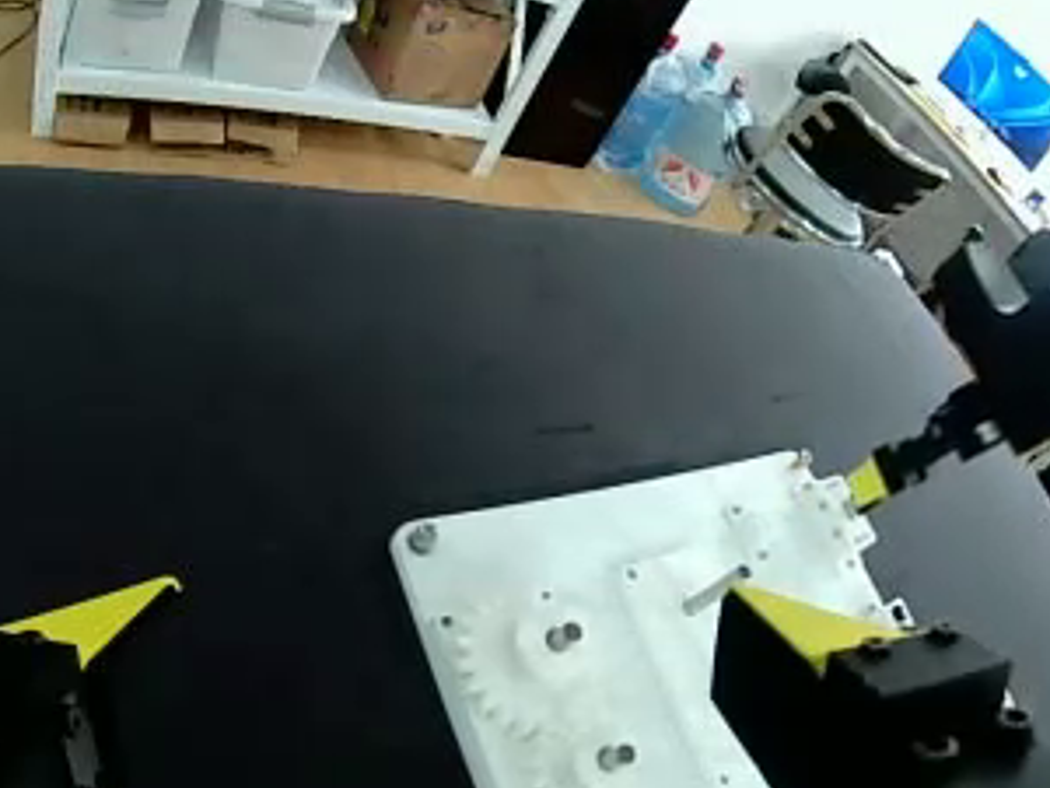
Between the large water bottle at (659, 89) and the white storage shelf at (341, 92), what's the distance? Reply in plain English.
Measured in 3D, the distance from the large water bottle at (659, 89) to the white storage shelf at (341, 92) is 890 mm.

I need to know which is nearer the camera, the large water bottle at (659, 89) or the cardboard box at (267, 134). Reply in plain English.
Checking the large water bottle at (659, 89) against the cardboard box at (267, 134), the one with less depth is the cardboard box.

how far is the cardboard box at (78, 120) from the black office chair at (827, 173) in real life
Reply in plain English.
The 3D distance between the black office chair at (827, 173) and the cardboard box at (78, 120) comes to 1468 mm.

